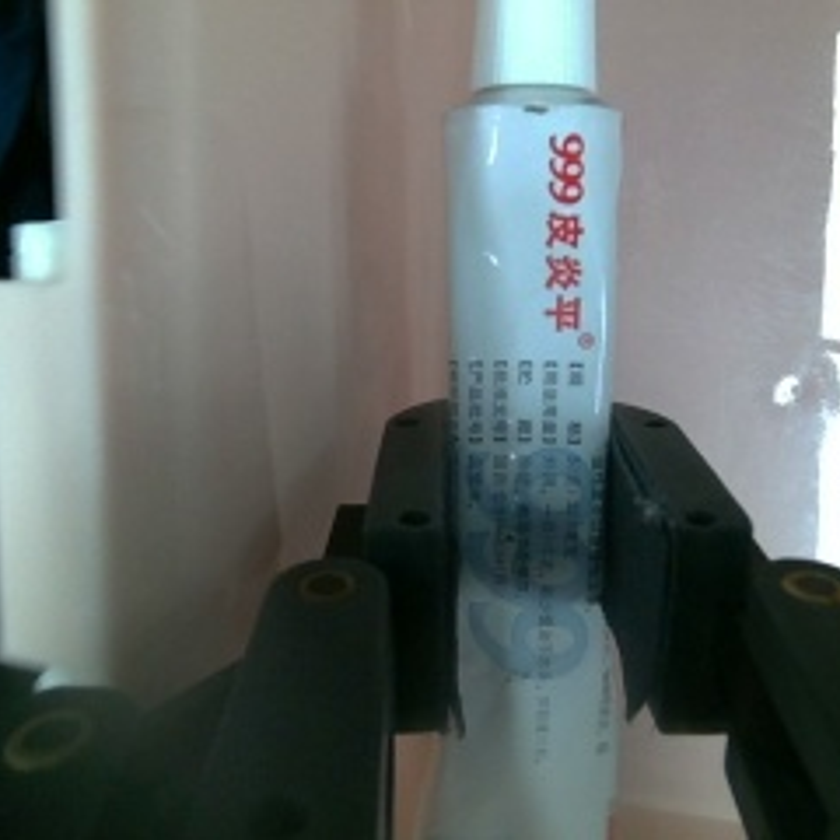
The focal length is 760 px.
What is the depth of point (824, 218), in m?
0.159
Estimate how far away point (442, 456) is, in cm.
9.2
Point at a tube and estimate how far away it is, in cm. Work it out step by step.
Location: (526, 771)
Opposite edges: (453, 417), (607, 423)
Span in the image = sqrt((607 - 453)^2 + (423 - 417)^2) = 154 px
Physical span ≈ 1.9 cm
Depth = focal length * physical span / span in the image = 760 * 1.9 / 154 = 9.4 cm
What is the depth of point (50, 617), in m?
0.063
